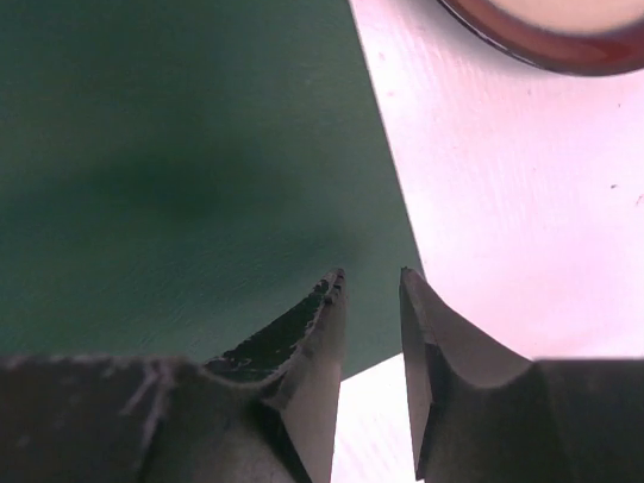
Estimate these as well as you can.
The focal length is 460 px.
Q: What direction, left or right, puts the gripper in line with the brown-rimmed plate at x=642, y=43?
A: That's right.
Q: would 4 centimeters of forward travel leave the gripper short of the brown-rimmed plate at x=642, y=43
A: Yep.
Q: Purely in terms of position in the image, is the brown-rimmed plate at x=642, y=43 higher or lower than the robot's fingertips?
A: In the image, the brown-rimmed plate at x=642, y=43 appears higher than the robot's fingertips.
